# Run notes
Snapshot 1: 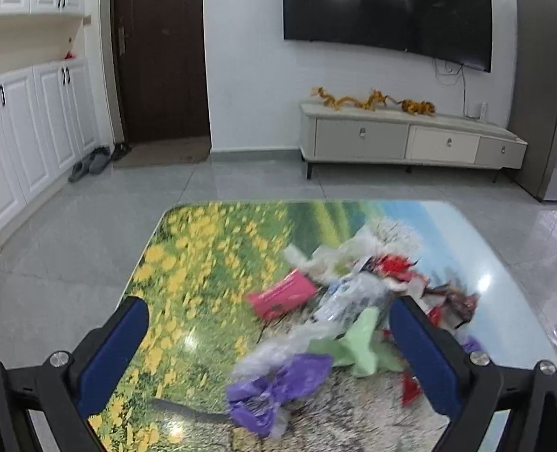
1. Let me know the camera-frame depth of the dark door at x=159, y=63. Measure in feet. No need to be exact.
7 ft
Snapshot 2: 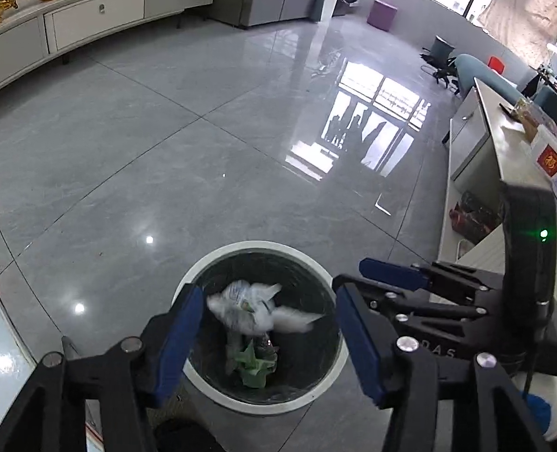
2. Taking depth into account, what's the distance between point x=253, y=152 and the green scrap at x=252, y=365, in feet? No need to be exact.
2 ft
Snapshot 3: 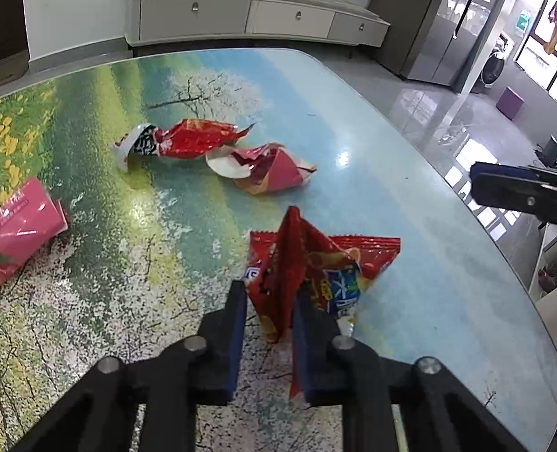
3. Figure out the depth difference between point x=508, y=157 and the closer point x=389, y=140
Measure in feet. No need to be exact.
5 ft
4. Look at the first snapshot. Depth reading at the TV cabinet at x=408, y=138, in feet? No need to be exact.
5 ft
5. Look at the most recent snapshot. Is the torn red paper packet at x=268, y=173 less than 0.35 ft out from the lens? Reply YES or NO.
NO
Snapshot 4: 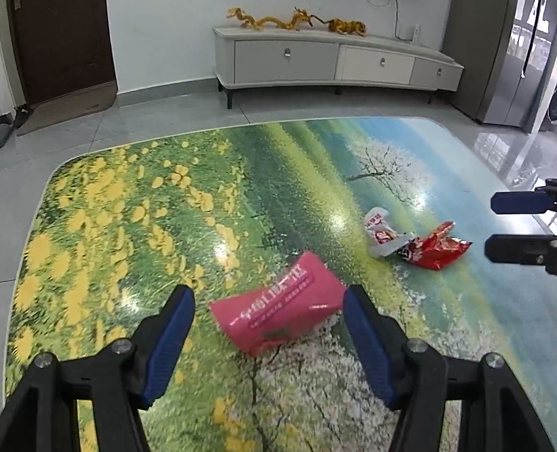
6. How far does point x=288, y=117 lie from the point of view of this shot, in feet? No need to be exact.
4 ft
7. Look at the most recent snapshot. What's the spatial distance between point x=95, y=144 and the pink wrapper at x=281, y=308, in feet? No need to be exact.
5 ft
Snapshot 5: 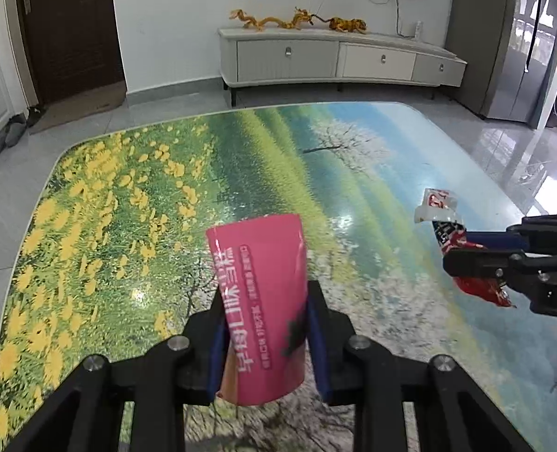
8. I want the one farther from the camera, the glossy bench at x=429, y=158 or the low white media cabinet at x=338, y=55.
the low white media cabinet
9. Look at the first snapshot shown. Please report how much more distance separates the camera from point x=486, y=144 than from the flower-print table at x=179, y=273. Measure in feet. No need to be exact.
4 ft
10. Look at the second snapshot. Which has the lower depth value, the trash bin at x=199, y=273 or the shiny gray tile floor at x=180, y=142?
the trash bin
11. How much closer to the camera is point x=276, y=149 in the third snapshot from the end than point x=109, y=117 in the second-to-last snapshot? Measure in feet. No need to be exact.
4 ft
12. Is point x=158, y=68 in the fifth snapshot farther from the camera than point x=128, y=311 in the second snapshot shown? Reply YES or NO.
YES
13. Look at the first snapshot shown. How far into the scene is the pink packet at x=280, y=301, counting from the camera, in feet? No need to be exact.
1 ft
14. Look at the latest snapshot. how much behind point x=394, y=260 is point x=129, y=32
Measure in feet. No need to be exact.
3 ft
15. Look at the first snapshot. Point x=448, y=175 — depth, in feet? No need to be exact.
6 ft
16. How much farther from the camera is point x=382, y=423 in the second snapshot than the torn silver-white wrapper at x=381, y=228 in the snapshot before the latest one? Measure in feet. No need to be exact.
1 ft
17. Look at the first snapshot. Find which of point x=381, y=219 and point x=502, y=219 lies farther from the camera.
point x=502, y=219
